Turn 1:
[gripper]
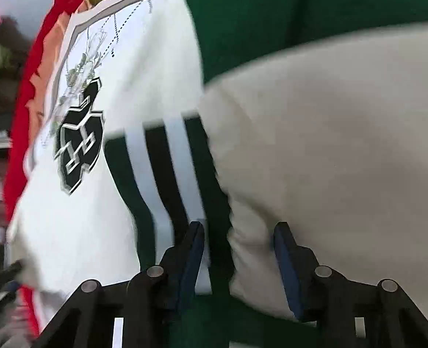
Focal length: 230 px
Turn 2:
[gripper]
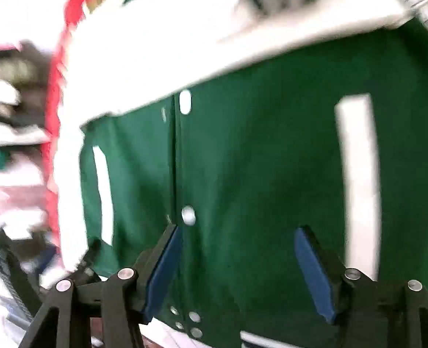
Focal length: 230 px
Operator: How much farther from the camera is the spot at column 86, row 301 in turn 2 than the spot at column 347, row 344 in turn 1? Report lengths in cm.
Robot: 2.4
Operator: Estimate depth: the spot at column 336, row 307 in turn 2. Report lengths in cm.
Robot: 5.6
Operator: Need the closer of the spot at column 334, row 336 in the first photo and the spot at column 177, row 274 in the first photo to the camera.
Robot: spot at column 334, row 336 in the first photo
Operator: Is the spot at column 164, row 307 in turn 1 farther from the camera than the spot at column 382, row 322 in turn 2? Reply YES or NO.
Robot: YES
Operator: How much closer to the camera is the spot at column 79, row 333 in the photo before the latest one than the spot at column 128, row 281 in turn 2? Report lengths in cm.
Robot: 2.8
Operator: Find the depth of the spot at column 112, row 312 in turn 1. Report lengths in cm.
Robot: 6.3
